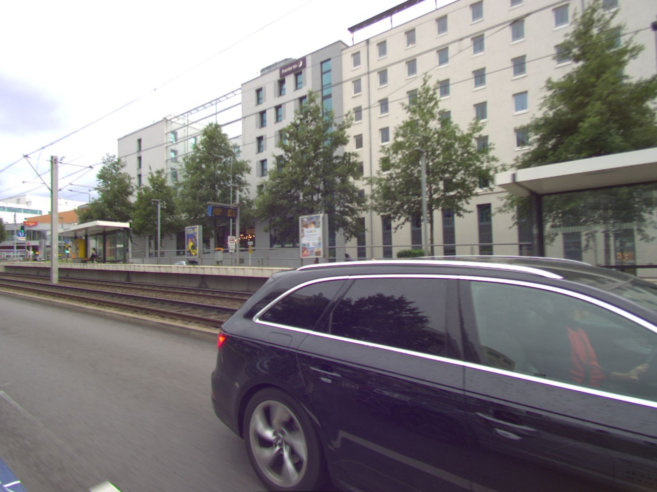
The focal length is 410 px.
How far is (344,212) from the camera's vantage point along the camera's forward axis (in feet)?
113

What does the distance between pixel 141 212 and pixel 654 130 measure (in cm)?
4723

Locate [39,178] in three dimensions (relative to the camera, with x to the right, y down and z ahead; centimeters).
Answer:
(-1697, -384, 2306)

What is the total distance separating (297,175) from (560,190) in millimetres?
21262

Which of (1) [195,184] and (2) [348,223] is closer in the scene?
(2) [348,223]

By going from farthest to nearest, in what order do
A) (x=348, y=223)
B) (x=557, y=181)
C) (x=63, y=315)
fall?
(x=348, y=223), (x=557, y=181), (x=63, y=315)

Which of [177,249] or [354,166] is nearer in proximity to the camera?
[354,166]

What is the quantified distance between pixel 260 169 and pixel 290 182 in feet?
63.2

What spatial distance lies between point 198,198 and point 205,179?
2.23 meters

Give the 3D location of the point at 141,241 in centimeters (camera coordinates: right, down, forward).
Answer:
(-3142, -75, 6712)

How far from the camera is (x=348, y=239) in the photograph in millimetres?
33044

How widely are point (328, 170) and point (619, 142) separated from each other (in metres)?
18.9

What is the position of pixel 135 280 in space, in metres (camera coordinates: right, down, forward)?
(-12.15, 2.13, 25.10)

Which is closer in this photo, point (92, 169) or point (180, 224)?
point (92, 169)

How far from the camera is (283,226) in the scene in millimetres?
34736

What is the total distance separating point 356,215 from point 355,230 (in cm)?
139

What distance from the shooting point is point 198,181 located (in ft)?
133

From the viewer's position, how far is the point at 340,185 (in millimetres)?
36603

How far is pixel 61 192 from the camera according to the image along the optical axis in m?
23.9

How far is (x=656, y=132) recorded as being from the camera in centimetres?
1834

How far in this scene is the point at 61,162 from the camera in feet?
74.9

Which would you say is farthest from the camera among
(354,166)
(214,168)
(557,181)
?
(214,168)

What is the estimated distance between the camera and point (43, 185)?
75.8ft
